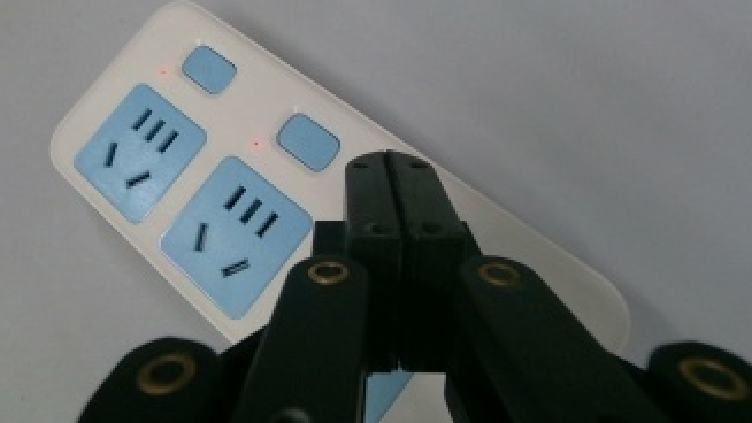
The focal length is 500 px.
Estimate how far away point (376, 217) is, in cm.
8.0
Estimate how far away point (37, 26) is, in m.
0.218
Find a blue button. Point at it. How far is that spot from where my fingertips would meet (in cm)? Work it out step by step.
Where the fingertips would meet: at (372, 183), depth ≈ 11.2 cm
Blue button: at (309, 139), depth ≈ 14.2 cm
Forward = object depth - fingertip depth = 14.2 - 11.2 = 3.0 cm
Right of the fingertips ≈ -1.5 cm
Down from the fingertips ≈ -1.1 cm
Distance = sqrt(forward^2 + right^2 + down^2) = sqrt(3.0^2 + (-1.5)^2 + (-1.1)^2) = 3.5 cm
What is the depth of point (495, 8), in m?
0.172
